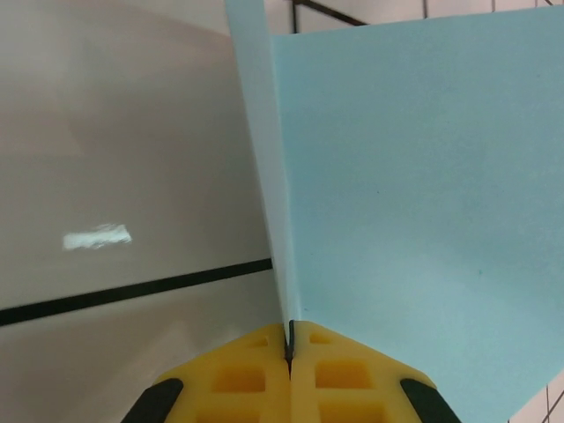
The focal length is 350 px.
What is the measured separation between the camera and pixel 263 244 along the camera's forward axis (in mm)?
124

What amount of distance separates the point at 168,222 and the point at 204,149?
0.026 metres

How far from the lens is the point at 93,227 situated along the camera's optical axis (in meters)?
0.090

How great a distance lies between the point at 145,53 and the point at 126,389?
0.094 meters

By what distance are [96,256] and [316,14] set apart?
12.3 cm

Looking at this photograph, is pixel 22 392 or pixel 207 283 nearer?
pixel 22 392

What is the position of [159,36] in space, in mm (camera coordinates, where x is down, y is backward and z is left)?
(-52, -101, 36)

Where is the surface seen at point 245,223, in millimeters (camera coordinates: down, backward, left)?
(3, -119, 12)

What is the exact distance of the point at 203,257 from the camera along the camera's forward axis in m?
0.109

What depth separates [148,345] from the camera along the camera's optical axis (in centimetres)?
9.9

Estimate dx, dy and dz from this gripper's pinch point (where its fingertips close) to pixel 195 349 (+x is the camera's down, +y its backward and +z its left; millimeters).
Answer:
(7, -15, 29)

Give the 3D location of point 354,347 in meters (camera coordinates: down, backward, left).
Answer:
(0.029, -0.075, -0.016)

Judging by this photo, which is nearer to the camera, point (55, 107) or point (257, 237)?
point (55, 107)

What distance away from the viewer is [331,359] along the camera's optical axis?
0.232 feet

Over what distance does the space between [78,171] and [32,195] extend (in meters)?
0.012

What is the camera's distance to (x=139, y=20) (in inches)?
3.83

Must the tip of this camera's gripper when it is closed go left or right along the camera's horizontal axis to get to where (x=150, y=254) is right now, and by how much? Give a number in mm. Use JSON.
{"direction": "left", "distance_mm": 40}

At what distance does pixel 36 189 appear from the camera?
3.24 inches

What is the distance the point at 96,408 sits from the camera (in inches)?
3.55

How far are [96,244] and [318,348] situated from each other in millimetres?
62

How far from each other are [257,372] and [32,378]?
56 mm

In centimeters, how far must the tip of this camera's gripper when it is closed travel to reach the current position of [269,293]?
3.4

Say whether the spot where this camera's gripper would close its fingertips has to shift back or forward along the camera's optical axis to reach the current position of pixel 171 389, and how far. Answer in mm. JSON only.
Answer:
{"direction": "back", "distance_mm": 32}

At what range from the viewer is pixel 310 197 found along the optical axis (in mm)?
124

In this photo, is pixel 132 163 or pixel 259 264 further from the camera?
pixel 259 264
